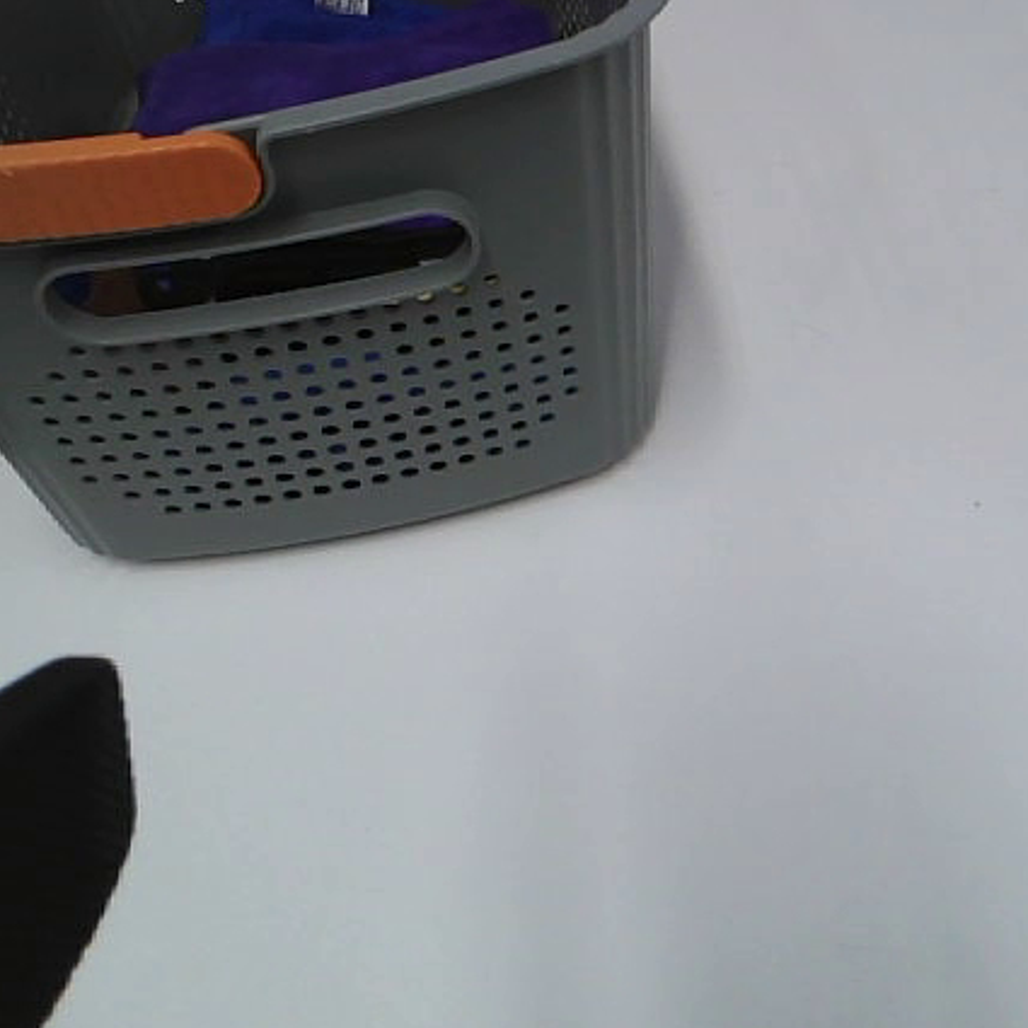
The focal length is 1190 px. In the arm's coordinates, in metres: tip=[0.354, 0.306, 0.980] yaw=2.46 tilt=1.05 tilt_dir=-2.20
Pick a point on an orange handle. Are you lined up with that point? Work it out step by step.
Orange handle: pixel (49, 187)
Going straight down, the gripper lands: below the image
Gap right in the image ≈ -0.141 m
Gap up in the image ≈ 0.177 m
Image right, in the arm's axes = (cos(yaw), sin(yaw)) = (cos(2.46), sin(2.46)) = (-0.777, 0.630)
Image up, in the arm's axes = (-sin(yaw), cos(yaw)) = (-0.630, -0.777)
Move = gap right × image right + gap up × image up = -0.141 × (-0.777, 0.630) + 0.177 × (-0.630, -0.777) = (-0.002, -0.226) m
Goal = tip + move = (0.354, 0.306) + (-0.002, -0.226) = (0.352, 0.080) m
Length of the move = √((-0.002)² + (-0.226)²) = 0.226 m
Lined up (within 0.02 m)? 0.226 ≥ 0.02, so no
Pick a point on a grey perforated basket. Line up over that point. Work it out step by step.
Grey perforated basket: pixel (364, 371)
Going straight down, the gripper lands: below the image
Gap right in the image ≈ -0.088 m
Gap up in the image ≈ 0.198 m
Image right, in the arm's axes = (cos(yaw), sin(yaw)) = (cos(2.46), sin(2.46)) = (-0.777, 0.630)
Image up, in the arm's axes = (-sin(yaw), cos(yaw)) = (-0.630, -0.777)
Move = gap right × image right + gap up × image up = -0.088 × (-0.777, 0.630) + 0.198 × (-0.630, -0.777) = (-0.056, -0.209) m
Goal = tip + move = (0.354, 0.306) + (-0.056, -0.209) = (0.298, 0.097) m
Length of the move = √((-0.056)² + (-0.209)²) = 0.216 m
Lined up before moving (within 0.02 m)? 0.216 ≥ 0.02, so no
